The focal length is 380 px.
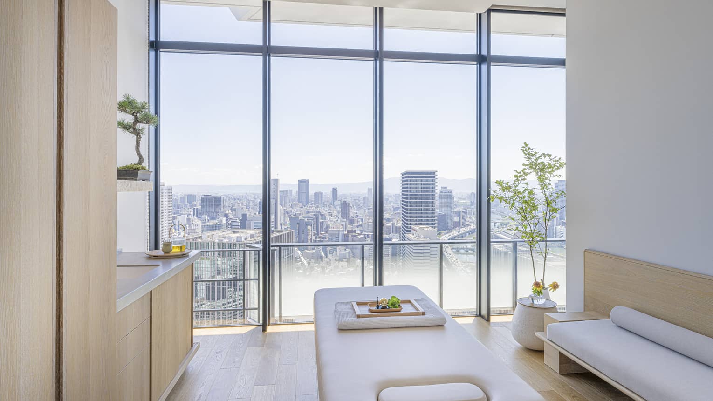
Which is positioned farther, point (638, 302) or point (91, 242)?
point (638, 302)

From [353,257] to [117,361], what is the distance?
2.41 meters

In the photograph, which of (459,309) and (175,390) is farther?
(459,309)

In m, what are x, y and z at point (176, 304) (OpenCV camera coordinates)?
(-1.14, 0.66, 2.40)

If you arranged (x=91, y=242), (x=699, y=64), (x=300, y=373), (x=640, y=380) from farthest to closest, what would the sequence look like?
(x=300, y=373)
(x=699, y=64)
(x=640, y=380)
(x=91, y=242)

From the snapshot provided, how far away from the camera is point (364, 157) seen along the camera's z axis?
150 inches

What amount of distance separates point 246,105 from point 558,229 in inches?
134

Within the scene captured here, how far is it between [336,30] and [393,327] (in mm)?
2887

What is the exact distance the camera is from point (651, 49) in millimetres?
2414

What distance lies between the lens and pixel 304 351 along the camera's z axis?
3.06 meters

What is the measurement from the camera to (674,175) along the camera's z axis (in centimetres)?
227

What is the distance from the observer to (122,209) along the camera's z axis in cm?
305

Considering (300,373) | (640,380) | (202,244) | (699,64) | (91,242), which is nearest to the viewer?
(91,242)

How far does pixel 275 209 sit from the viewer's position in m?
3.69

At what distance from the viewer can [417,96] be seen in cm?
386

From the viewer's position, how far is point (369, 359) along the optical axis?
1.77 meters

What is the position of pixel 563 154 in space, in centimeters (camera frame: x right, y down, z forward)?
(219, -48, 401)

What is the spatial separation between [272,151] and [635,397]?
3167 mm

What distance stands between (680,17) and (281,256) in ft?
11.3

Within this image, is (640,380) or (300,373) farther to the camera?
(300,373)

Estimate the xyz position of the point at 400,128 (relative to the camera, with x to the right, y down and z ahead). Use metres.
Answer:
(0.44, -0.72, 3.83)

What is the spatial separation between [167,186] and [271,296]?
1.43 m

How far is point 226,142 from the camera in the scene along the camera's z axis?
3627mm
